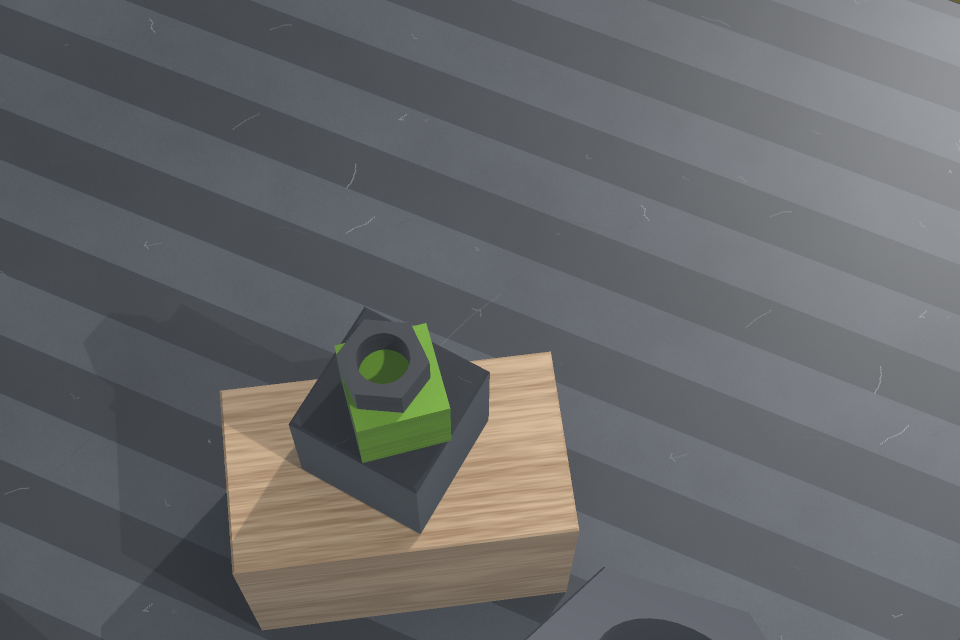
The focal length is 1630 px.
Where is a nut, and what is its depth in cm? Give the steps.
Pixel: (384, 340)
Endpoints: (363, 320), (404, 409)
Size in the image = sqrt((404 - 363)^2 + (409 - 320)^2) = 98 px
Real size: about 2.4 cm
Distance = focal length * real size / size in the image = 1630 * 2.4 / 98 = 39.9 cm
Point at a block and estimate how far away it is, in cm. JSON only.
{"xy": [376, 557], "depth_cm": 44.0}
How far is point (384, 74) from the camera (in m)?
0.58
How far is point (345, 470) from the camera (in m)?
0.42
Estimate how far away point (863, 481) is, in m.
0.52
